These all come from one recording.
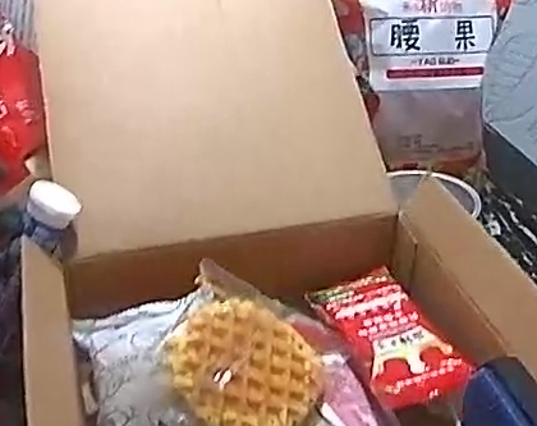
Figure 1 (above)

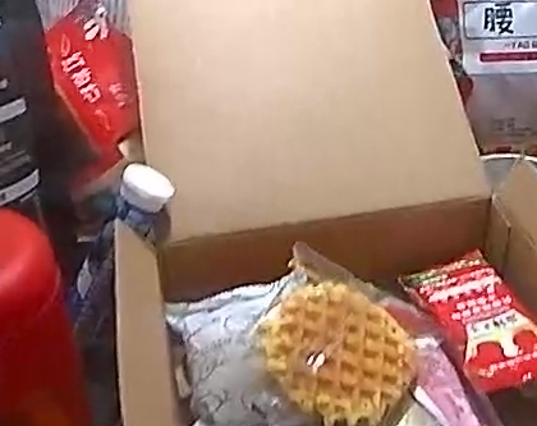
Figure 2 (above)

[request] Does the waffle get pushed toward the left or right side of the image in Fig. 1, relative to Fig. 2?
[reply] Left
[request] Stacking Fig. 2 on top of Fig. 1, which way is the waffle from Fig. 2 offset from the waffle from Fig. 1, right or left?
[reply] Right
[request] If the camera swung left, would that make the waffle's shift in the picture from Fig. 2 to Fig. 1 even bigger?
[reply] No
